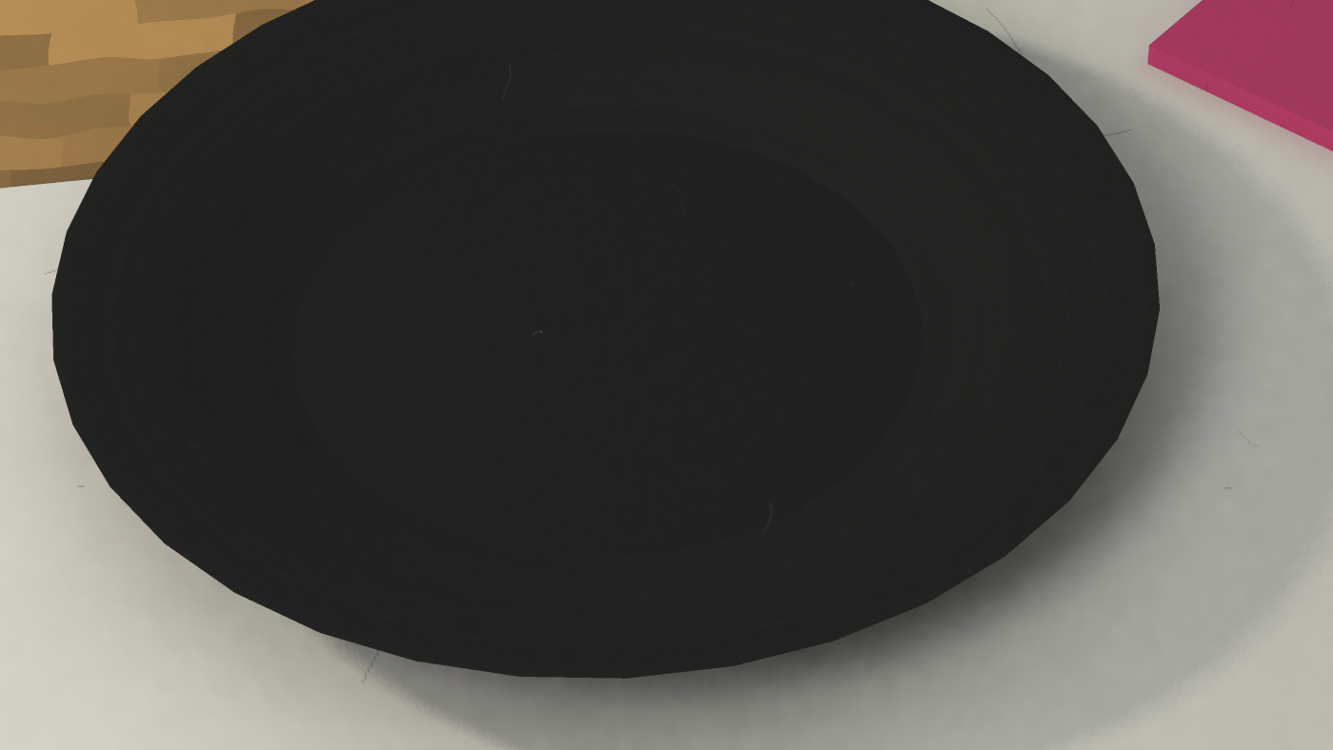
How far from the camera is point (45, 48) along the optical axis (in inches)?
41.44

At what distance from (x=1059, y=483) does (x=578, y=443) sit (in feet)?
0.391

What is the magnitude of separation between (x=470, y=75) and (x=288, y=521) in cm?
17.0

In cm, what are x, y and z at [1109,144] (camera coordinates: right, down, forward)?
(11.6, -6.1, 101.4)

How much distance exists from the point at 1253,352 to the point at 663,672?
7.65 inches

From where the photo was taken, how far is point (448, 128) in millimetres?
1013

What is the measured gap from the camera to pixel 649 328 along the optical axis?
3.147 feet

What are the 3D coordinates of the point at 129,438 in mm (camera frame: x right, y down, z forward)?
(-127, 15, 910)

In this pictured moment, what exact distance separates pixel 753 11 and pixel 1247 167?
0.137m

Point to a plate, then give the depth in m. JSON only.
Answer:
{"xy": [604, 322], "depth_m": 0.961}

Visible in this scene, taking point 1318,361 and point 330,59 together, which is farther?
point 330,59

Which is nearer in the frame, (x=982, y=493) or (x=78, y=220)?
(x=982, y=493)

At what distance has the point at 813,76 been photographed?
1017mm

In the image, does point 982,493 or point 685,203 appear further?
point 685,203

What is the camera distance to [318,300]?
970 millimetres

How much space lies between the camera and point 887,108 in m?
1.007

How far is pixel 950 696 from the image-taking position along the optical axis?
0.874 meters

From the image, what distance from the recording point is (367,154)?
100.5 centimetres
